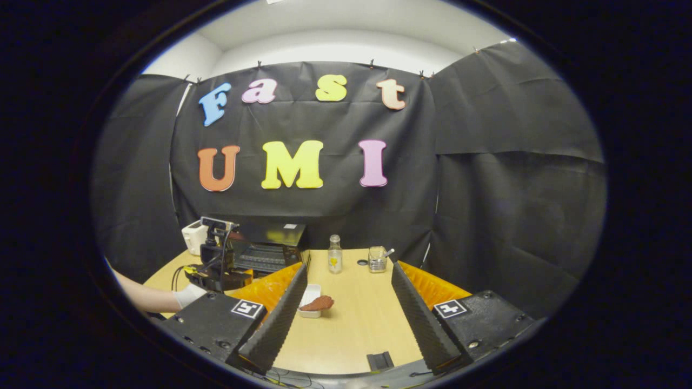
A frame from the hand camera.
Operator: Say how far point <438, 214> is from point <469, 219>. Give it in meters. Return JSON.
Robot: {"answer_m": 0.259}
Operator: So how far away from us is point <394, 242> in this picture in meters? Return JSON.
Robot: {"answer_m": 1.020}
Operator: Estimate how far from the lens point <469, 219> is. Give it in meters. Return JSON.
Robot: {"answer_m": 0.714}
